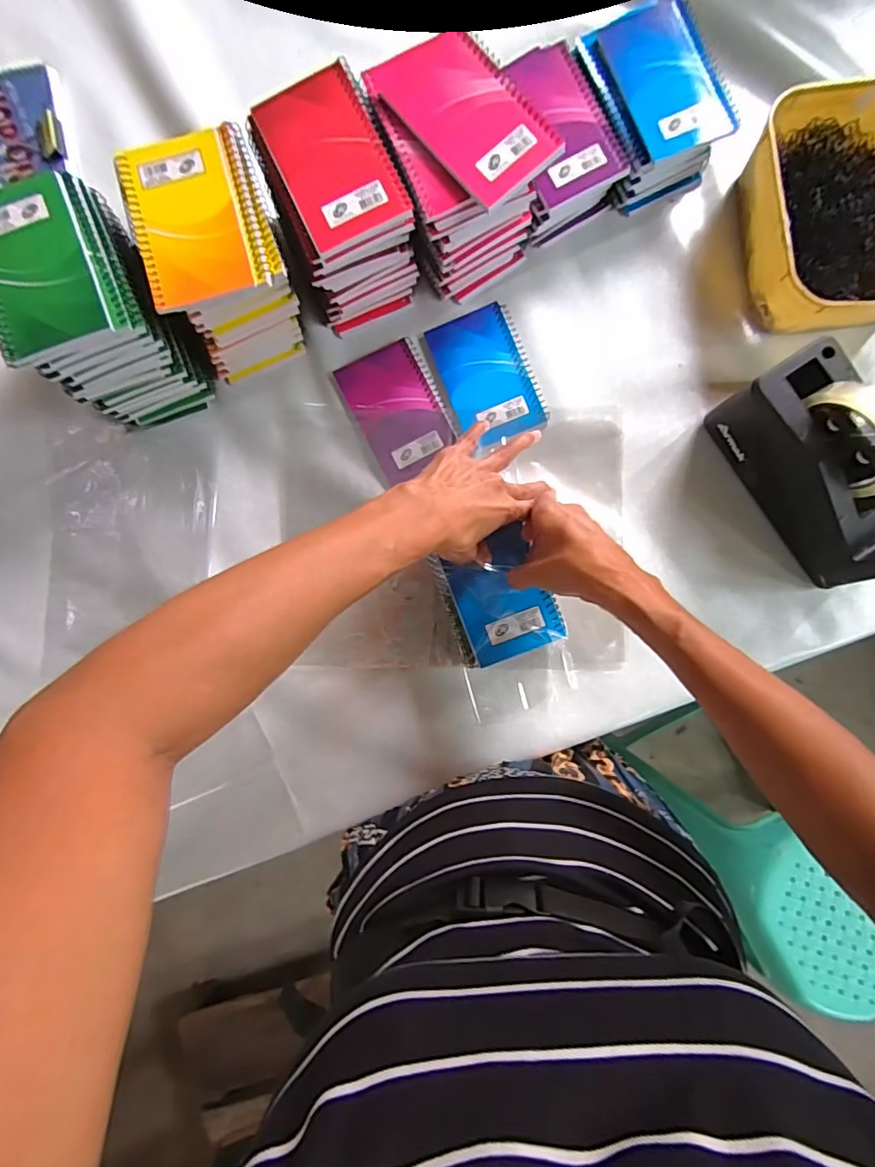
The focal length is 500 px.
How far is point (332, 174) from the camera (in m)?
0.391
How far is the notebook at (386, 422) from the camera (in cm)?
50.1
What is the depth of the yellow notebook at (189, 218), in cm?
39.9
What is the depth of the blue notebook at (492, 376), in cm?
50.2
